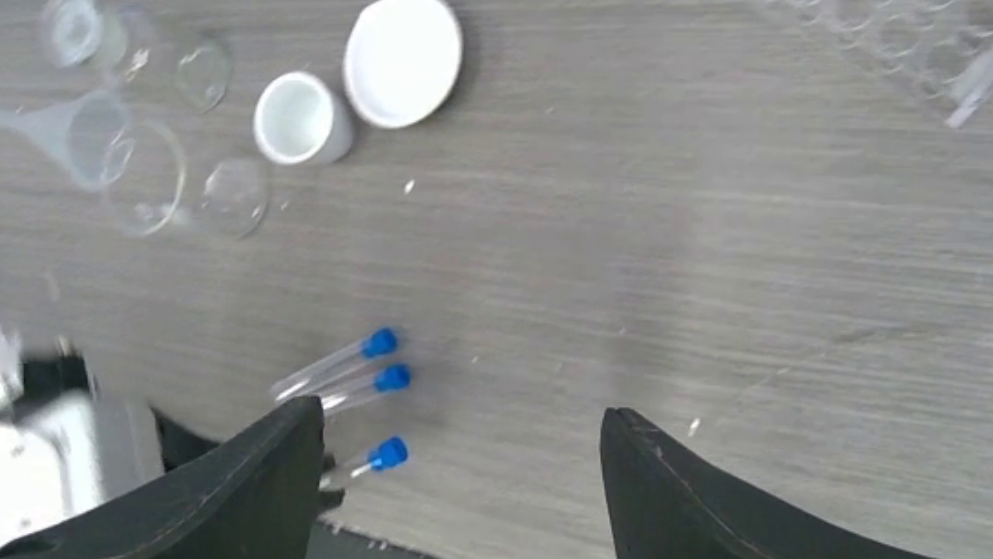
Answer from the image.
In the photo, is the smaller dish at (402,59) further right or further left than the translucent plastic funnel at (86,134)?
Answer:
right
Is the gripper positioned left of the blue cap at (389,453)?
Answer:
no
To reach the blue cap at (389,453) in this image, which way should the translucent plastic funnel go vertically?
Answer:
down
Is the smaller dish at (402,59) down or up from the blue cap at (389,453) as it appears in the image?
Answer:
up
